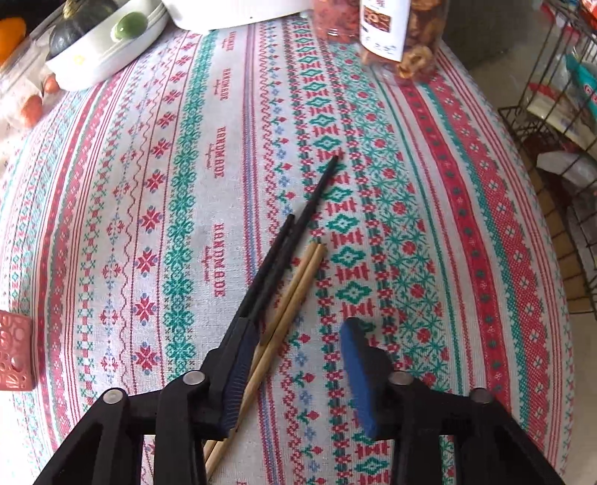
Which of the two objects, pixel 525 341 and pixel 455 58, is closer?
pixel 525 341

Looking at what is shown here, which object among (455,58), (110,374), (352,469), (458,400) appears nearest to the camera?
(458,400)

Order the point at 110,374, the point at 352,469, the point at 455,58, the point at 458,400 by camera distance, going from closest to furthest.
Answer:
the point at 458,400, the point at 352,469, the point at 110,374, the point at 455,58

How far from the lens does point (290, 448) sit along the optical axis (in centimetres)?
10.9

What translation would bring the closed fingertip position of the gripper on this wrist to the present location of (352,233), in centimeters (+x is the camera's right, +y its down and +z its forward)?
(2.6, -4.5, 1.0)

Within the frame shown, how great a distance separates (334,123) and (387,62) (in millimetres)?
66

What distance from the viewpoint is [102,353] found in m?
0.133

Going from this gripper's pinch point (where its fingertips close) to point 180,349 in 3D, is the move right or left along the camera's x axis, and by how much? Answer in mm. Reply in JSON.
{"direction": "left", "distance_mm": 66}

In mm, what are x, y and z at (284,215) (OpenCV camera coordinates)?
(-8, -19, 147)

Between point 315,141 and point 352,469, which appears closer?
point 352,469

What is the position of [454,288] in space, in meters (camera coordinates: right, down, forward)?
(0.079, 0.019, 0.123)

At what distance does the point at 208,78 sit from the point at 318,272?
0.616 feet

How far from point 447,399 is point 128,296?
6.68 inches

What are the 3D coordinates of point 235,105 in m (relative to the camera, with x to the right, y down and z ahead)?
(-0.047, -0.106, 0.176)

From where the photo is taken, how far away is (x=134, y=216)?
6.26 inches

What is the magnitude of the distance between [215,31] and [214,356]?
0.311m

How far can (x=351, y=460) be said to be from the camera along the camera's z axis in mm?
104

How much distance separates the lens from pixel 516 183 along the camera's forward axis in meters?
0.132

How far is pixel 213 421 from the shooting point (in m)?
0.062

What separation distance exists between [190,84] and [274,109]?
0.302 ft

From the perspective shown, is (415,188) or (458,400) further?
(415,188)

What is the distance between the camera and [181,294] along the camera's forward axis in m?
0.140

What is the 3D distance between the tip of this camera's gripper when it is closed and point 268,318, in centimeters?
1.7

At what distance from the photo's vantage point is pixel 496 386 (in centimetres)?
10.1

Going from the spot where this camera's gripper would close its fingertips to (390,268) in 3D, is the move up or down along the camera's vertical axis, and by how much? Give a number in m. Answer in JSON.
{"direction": "up", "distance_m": 0.028}

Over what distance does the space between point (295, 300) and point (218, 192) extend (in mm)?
79

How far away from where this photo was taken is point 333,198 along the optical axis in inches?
5.77
